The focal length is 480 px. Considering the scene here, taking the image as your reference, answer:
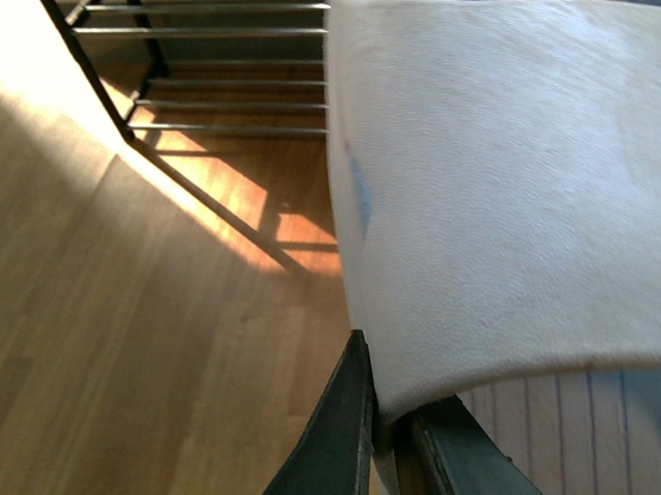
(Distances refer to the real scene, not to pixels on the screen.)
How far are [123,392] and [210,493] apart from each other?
16.5 centimetres

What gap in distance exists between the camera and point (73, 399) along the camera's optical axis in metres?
0.575

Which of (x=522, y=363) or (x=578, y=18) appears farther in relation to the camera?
(x=578, y=18)

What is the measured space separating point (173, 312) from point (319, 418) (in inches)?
23.45

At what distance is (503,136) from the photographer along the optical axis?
0.079 m

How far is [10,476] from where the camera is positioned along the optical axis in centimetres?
53.5

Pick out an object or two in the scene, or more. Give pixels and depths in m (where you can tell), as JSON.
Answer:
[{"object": "shoe rack", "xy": [218, 31]}, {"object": "pale blue slide", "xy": [522, 188], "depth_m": 0.074}]

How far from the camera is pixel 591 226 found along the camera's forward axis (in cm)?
7.1

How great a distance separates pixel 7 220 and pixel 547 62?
0.851 meters

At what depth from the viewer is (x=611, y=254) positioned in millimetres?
69

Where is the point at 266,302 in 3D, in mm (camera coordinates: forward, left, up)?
(623, 83, -72)

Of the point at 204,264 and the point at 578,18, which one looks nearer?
the point at 578,18

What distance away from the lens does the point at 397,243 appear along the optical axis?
76 mm

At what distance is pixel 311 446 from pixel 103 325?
635 millimetres

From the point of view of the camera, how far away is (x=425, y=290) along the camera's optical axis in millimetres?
71

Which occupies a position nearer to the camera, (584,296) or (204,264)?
(584,296)

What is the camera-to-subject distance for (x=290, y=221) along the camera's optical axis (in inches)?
27.55

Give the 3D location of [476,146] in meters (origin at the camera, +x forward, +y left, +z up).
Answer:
(0.079, -0.025, 0.017)
